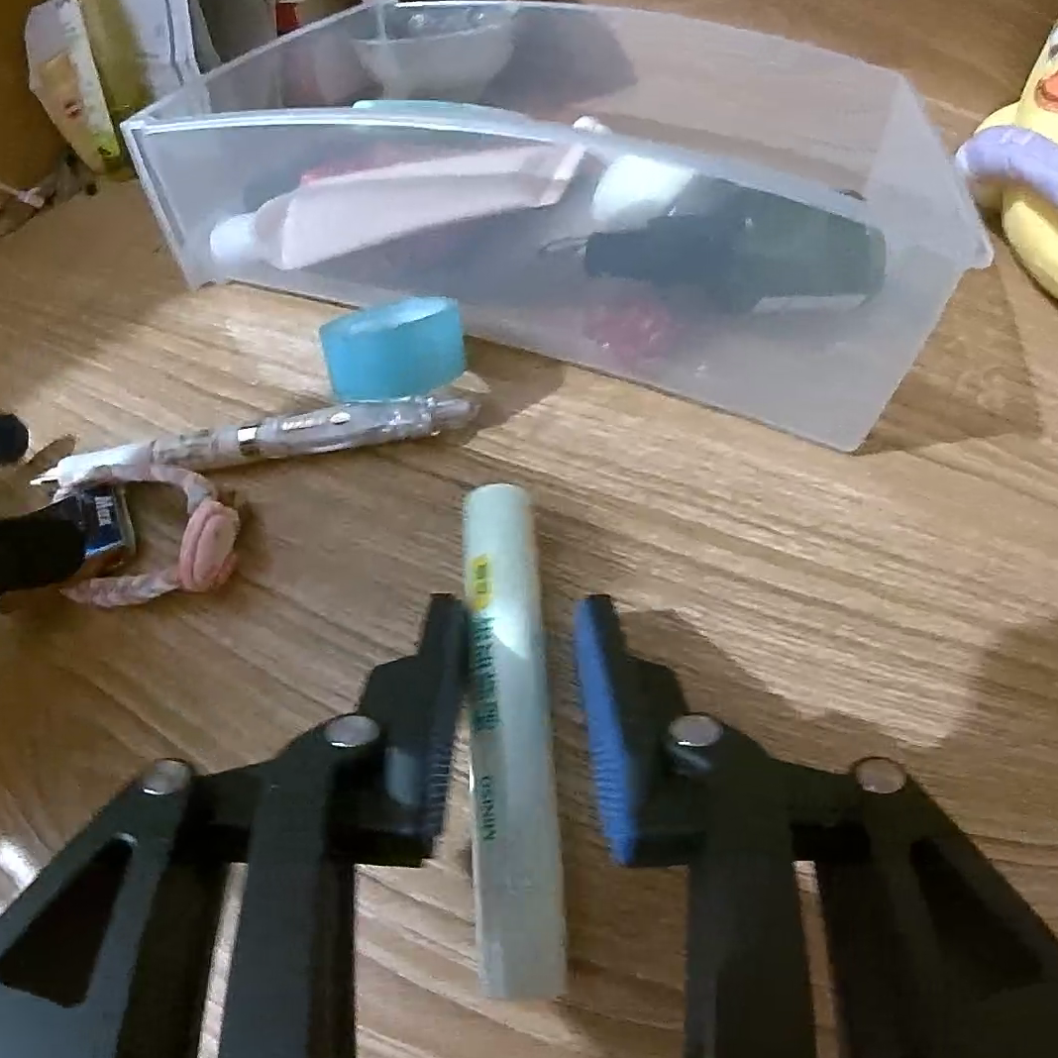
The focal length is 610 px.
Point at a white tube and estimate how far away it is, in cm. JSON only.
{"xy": [511, 793], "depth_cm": 9.3}
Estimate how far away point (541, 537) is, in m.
0.146
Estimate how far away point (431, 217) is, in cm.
15.4
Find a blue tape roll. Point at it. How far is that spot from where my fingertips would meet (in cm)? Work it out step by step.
Where the fingertips would meet: pixel (518, 635), depth ≈ 12.9 cm
Blue tape roll: pixel (395, 350), depth ≈ 15.0 cm
Forward = object depth − fingertip depth = 15.0 − 12.9 = 2.1 cm
Right of the fingertips ≈ -3.1 cm
Down from the fingertips ≈ -6.6 cm
Total distance = √(forward² + right² + down²) = √(2.1² + (-3.1)² + (-6.6)²) = 7.6 cm
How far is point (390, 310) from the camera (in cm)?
16.0
